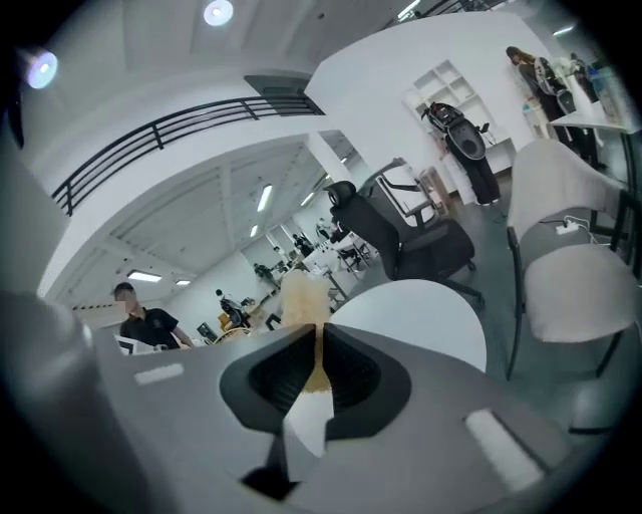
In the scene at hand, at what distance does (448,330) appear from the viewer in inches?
9.03

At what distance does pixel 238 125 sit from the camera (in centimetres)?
130.1

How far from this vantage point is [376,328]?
382 mm

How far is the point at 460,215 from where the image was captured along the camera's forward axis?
136.9 centimetres

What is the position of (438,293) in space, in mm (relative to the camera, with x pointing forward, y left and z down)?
(315, -294, 106)

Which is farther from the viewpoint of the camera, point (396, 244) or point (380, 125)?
point (380, 125)

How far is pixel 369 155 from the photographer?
2.23m

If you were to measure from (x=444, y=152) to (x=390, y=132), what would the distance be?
84.0 centimetres

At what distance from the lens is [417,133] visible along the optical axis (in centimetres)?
154.8

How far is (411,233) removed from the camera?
156.8 centimetres

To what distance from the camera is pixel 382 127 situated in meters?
1.80

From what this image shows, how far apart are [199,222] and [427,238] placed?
3115 mm

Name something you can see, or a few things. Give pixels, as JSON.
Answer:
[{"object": "sponge", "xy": [301, 297]}]

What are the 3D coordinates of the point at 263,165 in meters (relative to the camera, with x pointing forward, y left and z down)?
(2.203, 0.947, -1.411)

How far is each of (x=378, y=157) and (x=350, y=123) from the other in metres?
0.74

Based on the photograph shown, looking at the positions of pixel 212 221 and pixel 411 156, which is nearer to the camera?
pixel 411 156

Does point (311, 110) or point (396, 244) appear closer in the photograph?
point (396, 244)

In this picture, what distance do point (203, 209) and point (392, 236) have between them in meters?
2.66
